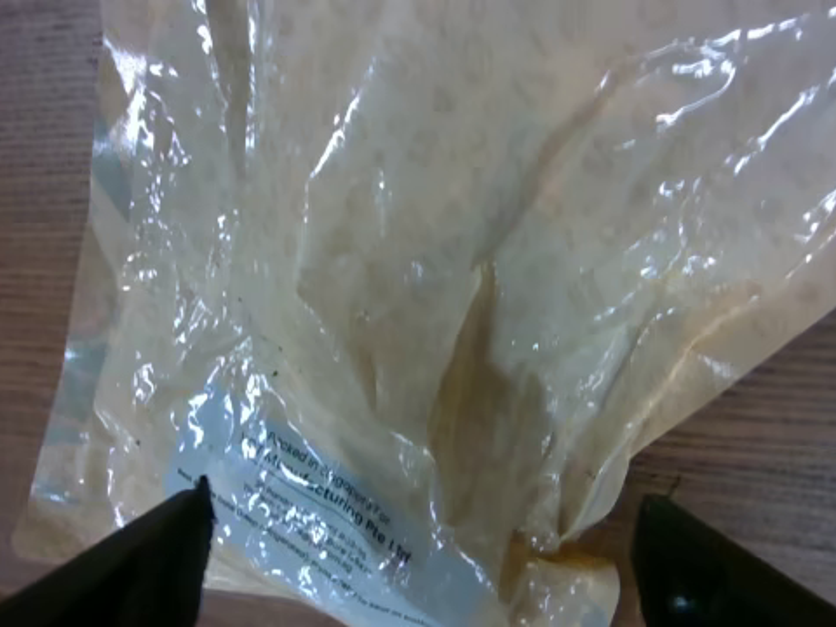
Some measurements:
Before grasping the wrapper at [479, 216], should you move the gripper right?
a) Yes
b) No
a
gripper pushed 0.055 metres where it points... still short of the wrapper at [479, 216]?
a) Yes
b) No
b
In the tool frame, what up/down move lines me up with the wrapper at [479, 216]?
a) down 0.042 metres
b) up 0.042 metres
b
